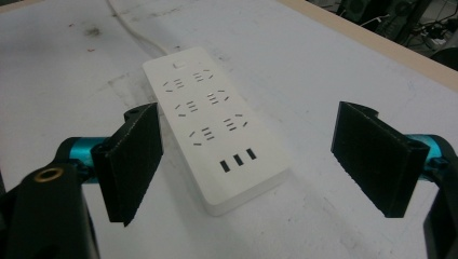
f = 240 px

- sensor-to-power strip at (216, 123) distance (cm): 24.2
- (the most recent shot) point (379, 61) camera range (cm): 35.8
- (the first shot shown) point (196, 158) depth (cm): 21.7
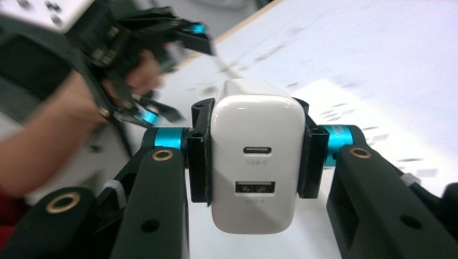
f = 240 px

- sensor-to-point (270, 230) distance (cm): 9.6
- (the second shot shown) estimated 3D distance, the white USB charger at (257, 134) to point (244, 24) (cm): 58.2
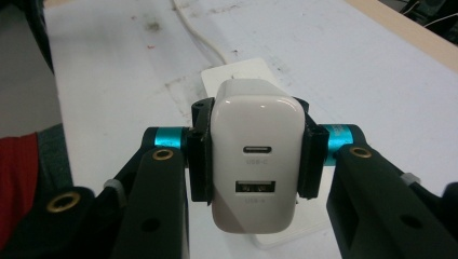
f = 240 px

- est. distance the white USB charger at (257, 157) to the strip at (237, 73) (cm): 22.1
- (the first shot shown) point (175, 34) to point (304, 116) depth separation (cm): 11.5
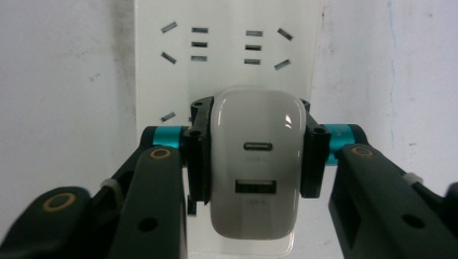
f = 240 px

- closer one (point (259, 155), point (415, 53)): point (259, 155)
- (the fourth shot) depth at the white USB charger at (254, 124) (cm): 8.7
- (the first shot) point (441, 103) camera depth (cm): 30.3
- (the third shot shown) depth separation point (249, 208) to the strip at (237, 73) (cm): 20.0
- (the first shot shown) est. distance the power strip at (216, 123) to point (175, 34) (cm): 23.8
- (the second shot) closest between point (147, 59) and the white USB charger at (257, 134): white USB charger at (257, 134)
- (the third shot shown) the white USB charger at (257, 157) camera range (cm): 8.9
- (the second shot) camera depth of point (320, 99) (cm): 29.7
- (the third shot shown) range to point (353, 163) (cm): 7.1
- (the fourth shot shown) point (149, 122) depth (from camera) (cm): 11.6
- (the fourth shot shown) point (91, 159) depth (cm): 15.1
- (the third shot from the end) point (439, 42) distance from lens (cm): 28.6
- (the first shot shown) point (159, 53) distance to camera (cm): 36.8
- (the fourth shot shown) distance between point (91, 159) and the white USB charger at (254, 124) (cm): 11.9
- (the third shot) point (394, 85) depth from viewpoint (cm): 31.7
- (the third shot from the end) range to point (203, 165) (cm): 8.6
